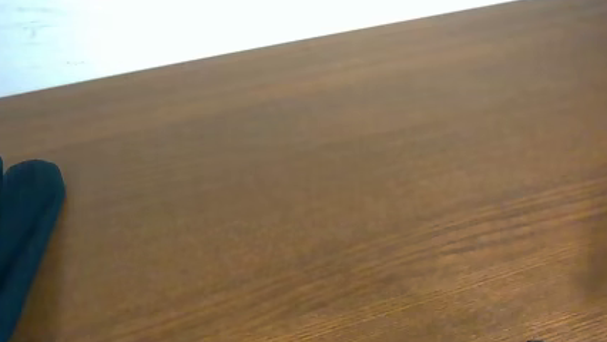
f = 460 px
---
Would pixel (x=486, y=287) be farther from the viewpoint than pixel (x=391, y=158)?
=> No.
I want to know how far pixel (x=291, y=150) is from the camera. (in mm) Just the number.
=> 426
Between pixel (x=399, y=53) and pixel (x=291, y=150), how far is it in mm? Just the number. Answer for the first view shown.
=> 240
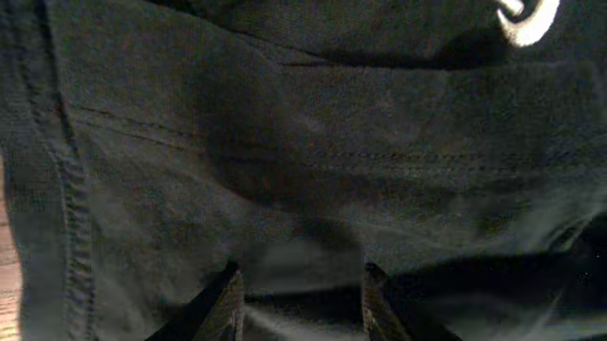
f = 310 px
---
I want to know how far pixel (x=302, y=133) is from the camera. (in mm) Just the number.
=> 88
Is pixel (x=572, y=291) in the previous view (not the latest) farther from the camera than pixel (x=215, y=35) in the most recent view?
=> Yes.
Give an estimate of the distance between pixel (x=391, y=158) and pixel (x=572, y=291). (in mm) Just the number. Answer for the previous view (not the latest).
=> 175
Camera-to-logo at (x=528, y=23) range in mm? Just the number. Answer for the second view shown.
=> 79
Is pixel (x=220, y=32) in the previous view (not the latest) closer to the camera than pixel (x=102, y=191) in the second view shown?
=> No.
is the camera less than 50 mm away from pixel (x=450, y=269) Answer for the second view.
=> No.
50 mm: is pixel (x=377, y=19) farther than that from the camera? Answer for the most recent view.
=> Yes.
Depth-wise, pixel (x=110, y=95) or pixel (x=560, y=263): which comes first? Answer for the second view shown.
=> pixel (x=110, y=95)
